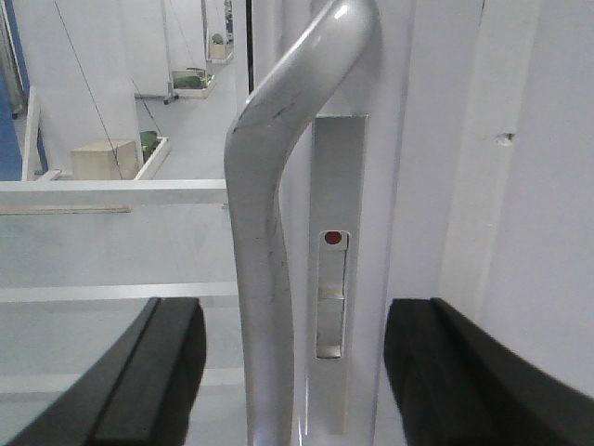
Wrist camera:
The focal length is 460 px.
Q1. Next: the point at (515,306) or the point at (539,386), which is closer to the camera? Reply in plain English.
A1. The closer one is the point at (539,386).

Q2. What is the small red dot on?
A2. A grey metal plate beside the handle

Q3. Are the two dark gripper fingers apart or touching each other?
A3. Apart

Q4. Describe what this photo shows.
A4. A large, curved grey metal handle stands upright in front of pale grey panels, with a metal plate bearing a small red dot beside it. Two dark gripper fingers reach in from the bottom of the view. In the background at the upper left are a light brown box-like object and a strip of blue.

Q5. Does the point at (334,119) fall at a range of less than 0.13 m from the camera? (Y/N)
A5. N

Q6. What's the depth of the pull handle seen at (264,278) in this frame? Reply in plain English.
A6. About 0.20 m.

